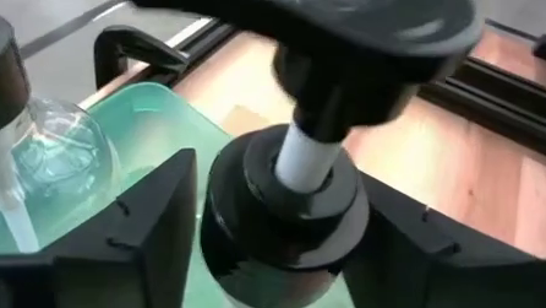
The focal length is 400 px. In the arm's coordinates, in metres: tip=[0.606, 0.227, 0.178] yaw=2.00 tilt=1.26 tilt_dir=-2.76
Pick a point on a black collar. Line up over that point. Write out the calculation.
Black collar: pixel (284, 210)
Spot straight below the gripper: below the image
Error right in the image ≈ -0.002 m
Error up in the image ≈ -0.029 m, ignoring height (the point only appears above the landing spot because of the viewpoint)
Image right, in the arm's axes = (cos(yaw), sin(yaw)) = (cos(2.00), sin(2.00)) = (-0.416, 0.909)
Image up, in the arm's axes = (-sin(yaw), cos(yaw)) = (-0.909, -0.416)
Move = error right · image right + error up · image up = -0.002 · (-0.416, 0.909) + (-0.029) · (-0.909, -0.416) = (0.027, 0.010) m
New position = tip + move = (0.606, 0.227) + (0.027, 0.010) = (0.633, 0.237) m
Length of the move = √(0.027² + 0.010²) = 0.029 m
Lined up to begin with (within 0.02 m)? 0.029 ≥ 0.02, so no
